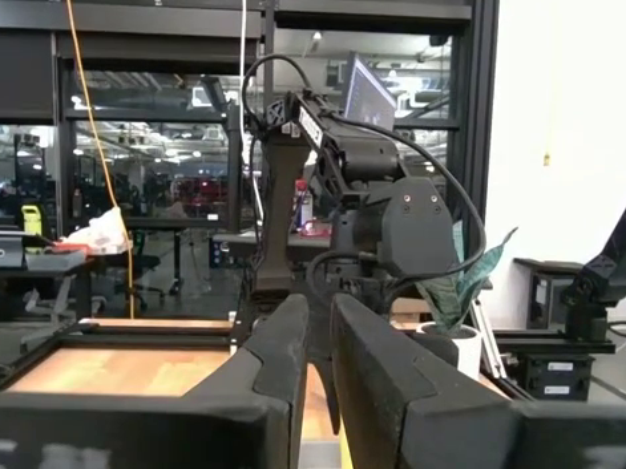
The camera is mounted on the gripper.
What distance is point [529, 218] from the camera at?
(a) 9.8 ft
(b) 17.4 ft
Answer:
a
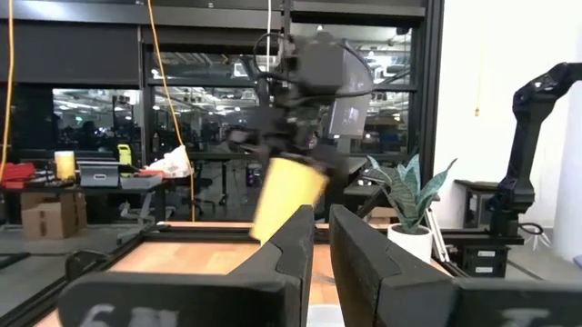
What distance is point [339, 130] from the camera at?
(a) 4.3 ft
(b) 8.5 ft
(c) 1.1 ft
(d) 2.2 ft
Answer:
a
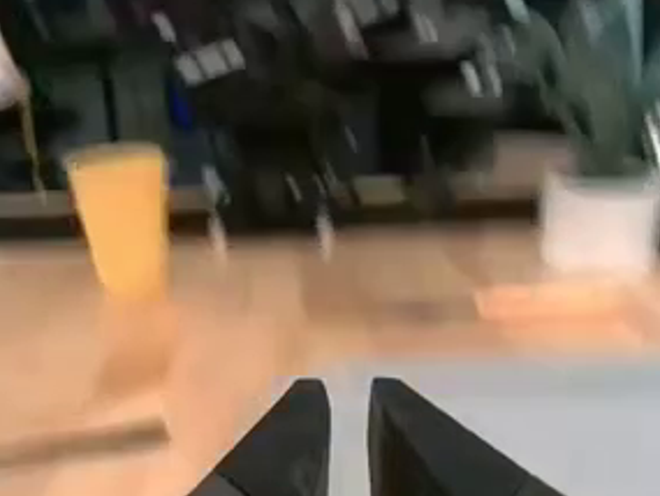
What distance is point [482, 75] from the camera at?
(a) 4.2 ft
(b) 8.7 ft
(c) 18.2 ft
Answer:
a
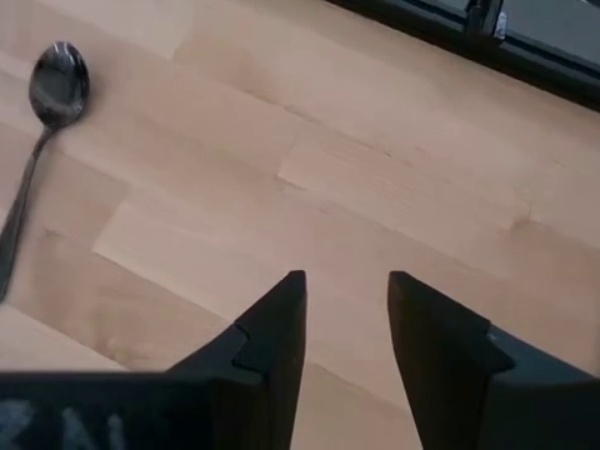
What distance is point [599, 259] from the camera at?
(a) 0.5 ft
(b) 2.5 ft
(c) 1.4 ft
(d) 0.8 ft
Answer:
d
